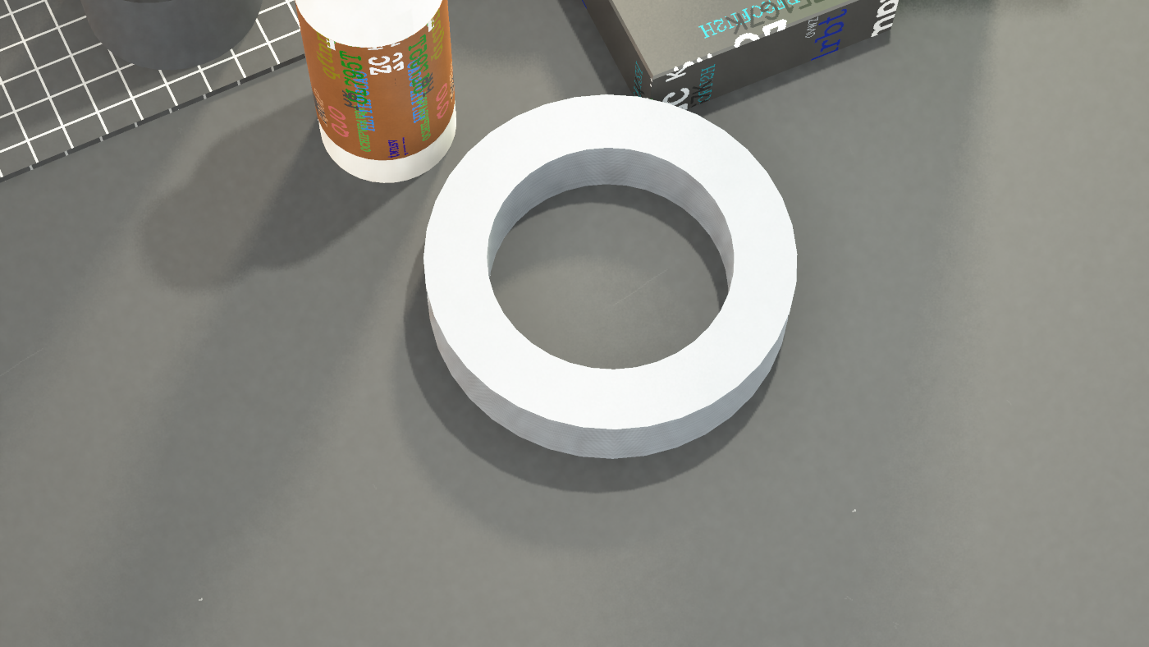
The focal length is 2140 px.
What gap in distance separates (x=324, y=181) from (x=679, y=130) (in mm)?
116

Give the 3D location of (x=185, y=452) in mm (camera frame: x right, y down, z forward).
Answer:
(-119, 39, 652)

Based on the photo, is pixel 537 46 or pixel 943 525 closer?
pixel 943 525

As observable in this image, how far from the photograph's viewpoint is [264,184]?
69.2 cm

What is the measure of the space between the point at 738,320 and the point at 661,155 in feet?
0.201

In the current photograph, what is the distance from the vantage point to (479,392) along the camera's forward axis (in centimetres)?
64.8

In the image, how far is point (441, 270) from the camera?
25.69 inches

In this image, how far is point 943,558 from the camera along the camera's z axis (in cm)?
64.1

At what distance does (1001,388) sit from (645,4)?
16.7 cm

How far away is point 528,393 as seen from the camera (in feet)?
2.086

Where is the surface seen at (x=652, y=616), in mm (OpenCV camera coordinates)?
(23, 87, 632)

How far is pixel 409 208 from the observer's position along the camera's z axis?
68.8 centimetres

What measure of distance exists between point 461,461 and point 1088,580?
19.2 centimetres

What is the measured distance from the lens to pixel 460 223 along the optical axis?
65.9 cm

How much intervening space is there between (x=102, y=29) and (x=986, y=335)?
30.2 cm

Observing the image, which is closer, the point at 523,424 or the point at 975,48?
the point at 523,424

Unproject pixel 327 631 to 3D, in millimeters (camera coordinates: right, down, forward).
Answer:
(-73, 91, 629)

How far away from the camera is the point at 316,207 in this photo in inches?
27.10

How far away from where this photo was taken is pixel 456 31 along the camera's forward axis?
0.717 meters

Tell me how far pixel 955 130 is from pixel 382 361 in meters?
0.204
